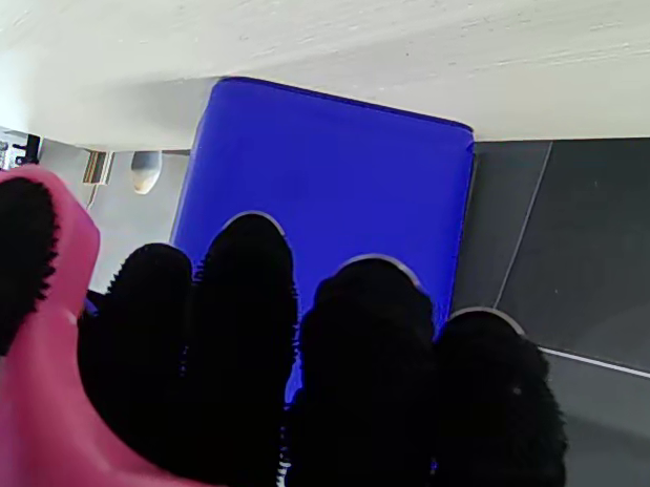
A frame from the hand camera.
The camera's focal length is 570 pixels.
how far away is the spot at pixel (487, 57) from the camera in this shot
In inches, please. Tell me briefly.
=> Relative to the camera, the spot at pixel (487, 57) sits at a depth of 12.3 in.
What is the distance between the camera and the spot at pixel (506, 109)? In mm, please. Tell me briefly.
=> The spot at pixel (506, 109) appears at a camera distance of 395 mm.
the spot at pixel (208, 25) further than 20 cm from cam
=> yes
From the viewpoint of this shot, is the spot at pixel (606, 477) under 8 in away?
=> no
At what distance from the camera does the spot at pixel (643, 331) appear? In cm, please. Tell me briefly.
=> From the lens, the spot at pixel (643, 331) is about 45.5 cm away.
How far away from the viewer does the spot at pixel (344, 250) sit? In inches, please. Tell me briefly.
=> In camera coordinates, the spot at pixel (344, 250) has a depth of 16.1 in.
